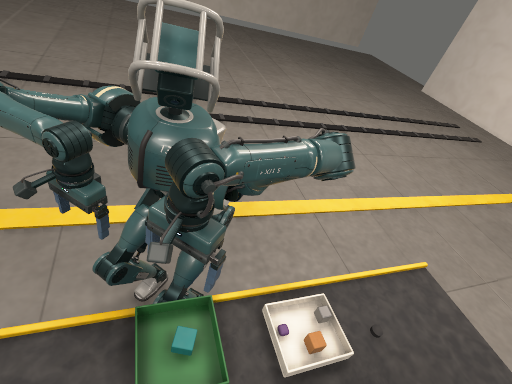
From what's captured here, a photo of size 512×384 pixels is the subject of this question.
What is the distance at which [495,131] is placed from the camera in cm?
562.7

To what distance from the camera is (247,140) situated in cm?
39.5

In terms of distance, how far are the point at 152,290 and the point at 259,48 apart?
19.831ft

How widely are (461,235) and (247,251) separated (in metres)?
2.164

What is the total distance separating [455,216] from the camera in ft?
9.630

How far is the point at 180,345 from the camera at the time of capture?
0.657 meters

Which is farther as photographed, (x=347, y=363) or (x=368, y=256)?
(x=368, y=256)

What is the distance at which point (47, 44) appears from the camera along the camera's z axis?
11.937 ft

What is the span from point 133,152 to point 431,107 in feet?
22.749

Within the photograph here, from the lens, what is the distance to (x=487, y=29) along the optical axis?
5.729m

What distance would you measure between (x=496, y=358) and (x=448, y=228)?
7.081 ft

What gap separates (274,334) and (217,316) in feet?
0.524

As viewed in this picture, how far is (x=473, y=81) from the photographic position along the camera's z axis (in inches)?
235.50

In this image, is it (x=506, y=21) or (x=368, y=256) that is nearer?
(x=368, y=256)

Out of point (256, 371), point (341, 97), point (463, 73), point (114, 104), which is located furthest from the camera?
point (463, 73)

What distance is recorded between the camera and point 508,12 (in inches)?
212.66

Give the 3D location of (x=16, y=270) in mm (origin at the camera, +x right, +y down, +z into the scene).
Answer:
(-1231, 404, 1455)

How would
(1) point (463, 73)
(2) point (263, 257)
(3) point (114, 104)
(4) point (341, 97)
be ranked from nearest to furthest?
(3) point (114, 104) → (2) point (263, 257) → (4) point (341, 97) → (1) point (463, 73)

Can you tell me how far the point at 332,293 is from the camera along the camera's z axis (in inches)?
36.21

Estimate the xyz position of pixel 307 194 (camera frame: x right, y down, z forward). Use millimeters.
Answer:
(470, 23, 2582)

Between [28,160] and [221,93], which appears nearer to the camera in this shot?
[28,160]

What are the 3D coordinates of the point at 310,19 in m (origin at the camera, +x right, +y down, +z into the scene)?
(1.698, -5.375, 8.820)

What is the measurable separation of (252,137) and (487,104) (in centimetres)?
554.1
